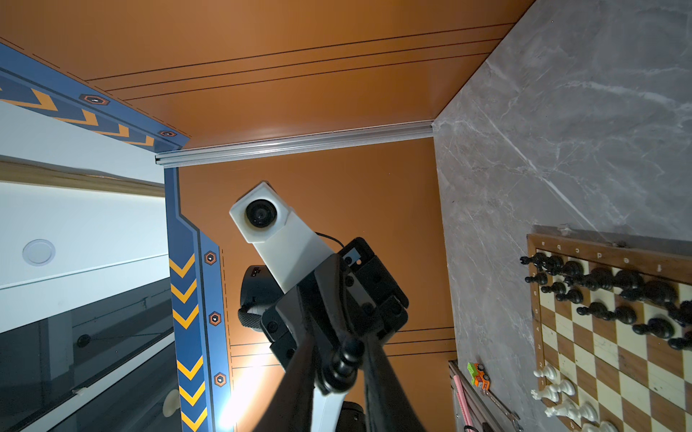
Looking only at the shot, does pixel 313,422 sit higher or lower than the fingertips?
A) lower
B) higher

A

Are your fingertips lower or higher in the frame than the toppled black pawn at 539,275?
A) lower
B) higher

A

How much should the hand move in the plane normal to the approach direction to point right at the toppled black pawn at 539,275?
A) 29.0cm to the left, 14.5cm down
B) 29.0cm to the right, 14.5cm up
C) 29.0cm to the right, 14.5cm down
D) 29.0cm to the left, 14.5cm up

C

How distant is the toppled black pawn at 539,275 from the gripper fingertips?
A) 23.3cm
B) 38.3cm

B

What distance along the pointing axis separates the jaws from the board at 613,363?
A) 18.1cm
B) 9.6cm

B

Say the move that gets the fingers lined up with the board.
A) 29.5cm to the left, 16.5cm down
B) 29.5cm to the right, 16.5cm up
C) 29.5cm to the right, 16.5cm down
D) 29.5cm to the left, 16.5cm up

C

